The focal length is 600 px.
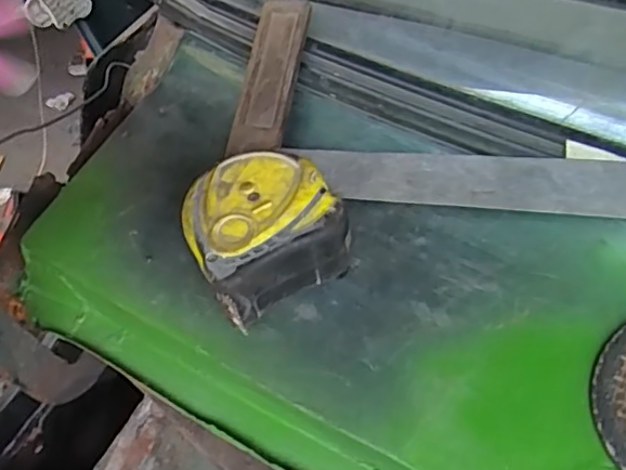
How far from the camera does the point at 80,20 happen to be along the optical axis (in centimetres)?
135.3

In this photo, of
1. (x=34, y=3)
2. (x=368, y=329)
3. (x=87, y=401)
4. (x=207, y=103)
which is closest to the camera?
(x=368, y=329)

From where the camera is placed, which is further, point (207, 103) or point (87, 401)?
point (87, 401)

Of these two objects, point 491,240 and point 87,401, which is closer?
point 491,240

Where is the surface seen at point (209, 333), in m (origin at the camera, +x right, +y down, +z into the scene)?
(-0.045, 0.043, 0.262)

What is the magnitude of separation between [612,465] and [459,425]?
0.175ft

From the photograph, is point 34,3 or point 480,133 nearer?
point 480,133

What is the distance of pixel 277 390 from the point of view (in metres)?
0.243

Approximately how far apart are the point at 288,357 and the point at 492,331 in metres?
0.085

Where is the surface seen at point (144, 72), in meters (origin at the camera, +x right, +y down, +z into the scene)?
(-0.117, -0.113, 0.419)

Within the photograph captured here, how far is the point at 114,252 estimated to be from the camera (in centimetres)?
29.2

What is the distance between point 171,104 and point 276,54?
7.6 centimetres

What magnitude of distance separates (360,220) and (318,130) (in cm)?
6.1

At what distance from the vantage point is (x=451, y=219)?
28.1cm

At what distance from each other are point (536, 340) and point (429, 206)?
7.7cm

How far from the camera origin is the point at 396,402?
236 millimetres

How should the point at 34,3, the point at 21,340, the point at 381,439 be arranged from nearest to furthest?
the point at 381,439 → the point at 21,340 → the point at 34,3

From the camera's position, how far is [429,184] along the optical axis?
0.279 metres

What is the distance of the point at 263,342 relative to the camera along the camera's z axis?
0.257 meters

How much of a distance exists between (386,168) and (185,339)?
0.122 metres

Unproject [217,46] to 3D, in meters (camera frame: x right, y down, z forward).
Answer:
(-0.059, -0.115, 0.368)

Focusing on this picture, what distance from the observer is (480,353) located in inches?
9.62

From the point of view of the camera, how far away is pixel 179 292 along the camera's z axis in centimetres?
27.7
